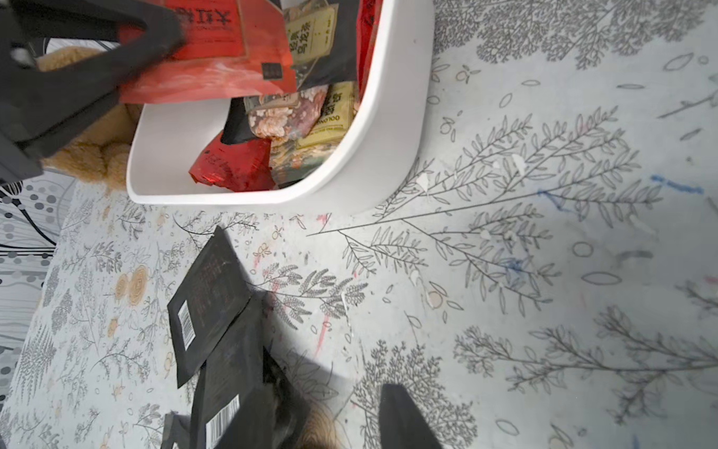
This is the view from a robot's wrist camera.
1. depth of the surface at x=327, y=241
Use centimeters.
22.0 cm.
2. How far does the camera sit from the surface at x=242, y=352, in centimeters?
21.3 cm.
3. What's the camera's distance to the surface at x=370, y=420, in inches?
7.0 in.
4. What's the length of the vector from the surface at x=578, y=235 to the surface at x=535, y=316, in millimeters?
34 mm.
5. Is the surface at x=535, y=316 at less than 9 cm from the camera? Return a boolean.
False
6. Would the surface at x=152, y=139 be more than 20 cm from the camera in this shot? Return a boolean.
True
